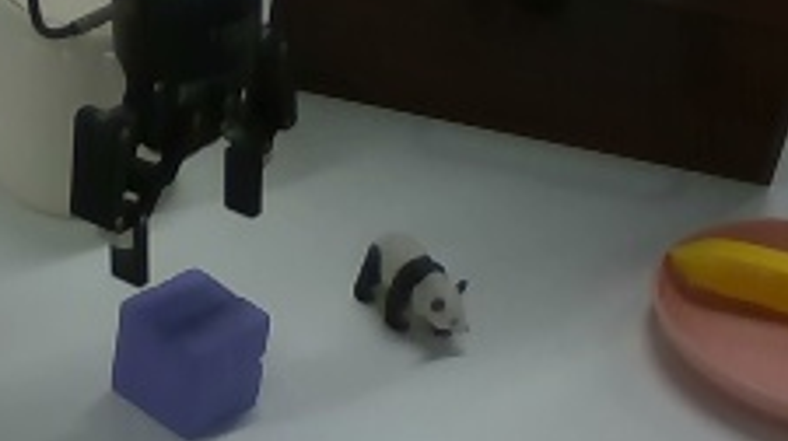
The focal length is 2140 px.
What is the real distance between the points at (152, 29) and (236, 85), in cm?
8.0
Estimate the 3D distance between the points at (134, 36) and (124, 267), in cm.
12.3
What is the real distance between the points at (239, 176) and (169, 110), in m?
0.103
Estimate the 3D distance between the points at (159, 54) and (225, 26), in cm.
3.5
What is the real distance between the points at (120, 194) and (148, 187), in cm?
2.1
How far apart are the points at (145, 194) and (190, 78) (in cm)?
6.5
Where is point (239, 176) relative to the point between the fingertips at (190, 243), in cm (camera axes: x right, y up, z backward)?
2.7, 3.5, -1.8
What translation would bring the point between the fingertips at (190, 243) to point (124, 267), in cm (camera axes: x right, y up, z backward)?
-3.5, -1.1, 4.4
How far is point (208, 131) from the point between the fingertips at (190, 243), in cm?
7.1
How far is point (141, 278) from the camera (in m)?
1.084
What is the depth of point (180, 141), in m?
1.058
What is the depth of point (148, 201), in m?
1.063
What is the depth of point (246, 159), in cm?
113.3
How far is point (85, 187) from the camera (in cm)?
105.3
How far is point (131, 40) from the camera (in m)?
1.037
